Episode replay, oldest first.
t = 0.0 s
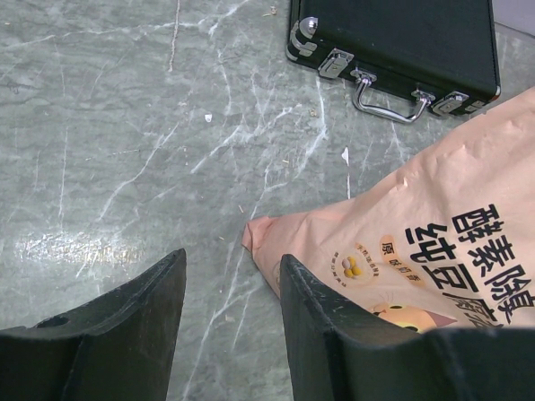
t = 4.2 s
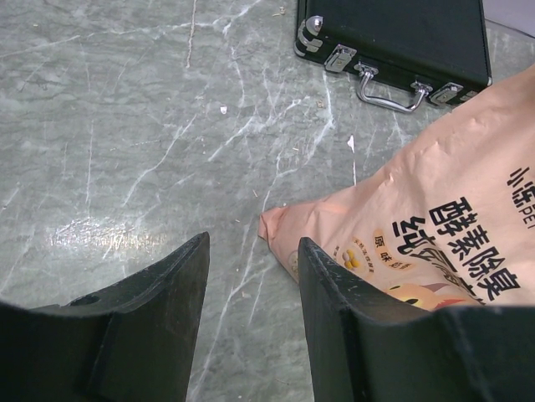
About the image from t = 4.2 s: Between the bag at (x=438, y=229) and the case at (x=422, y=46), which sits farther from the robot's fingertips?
case
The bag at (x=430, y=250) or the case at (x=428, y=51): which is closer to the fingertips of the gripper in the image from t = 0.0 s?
bag
